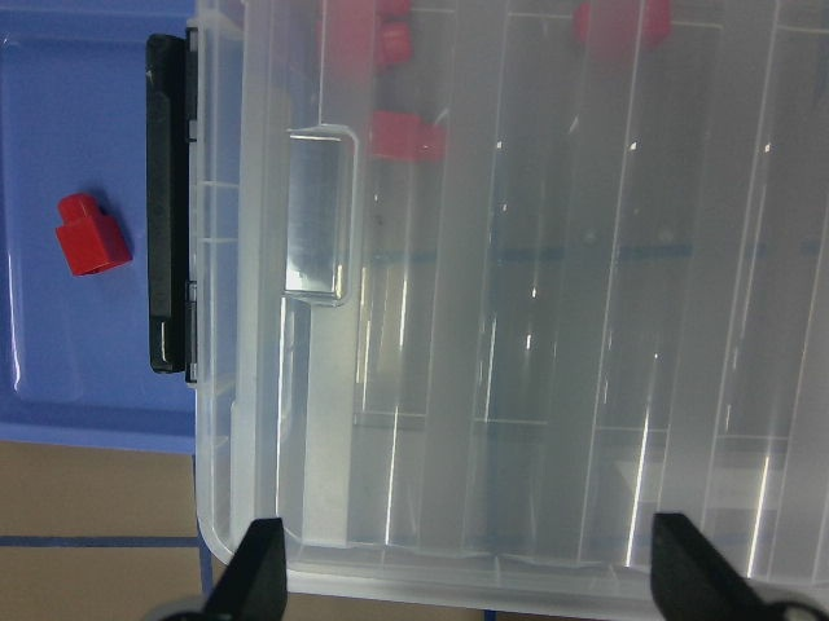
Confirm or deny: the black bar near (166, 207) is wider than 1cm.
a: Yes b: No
a
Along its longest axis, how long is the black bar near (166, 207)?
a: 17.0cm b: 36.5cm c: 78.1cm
a
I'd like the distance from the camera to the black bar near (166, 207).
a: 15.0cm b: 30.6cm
b
